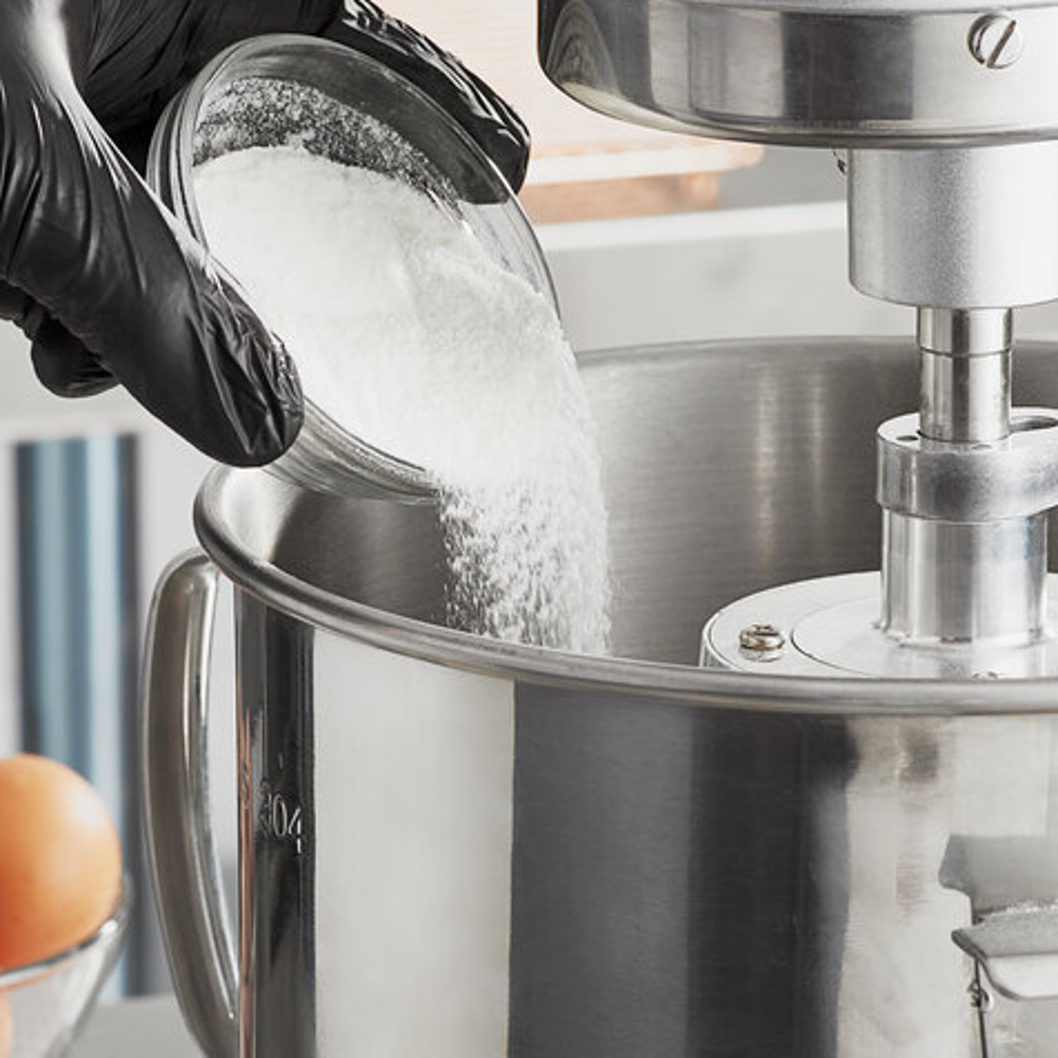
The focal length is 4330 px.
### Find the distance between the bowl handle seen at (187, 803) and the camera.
Around 86 centimetres.

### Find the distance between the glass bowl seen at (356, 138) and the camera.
Around 89 centimetres.

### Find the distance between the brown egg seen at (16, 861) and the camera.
Around 99 centimetres.

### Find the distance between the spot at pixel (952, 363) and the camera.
Around 79 centimetres.

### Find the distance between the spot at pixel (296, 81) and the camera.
Around 87 centimetres.

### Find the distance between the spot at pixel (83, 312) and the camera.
Around 80 centimetres.

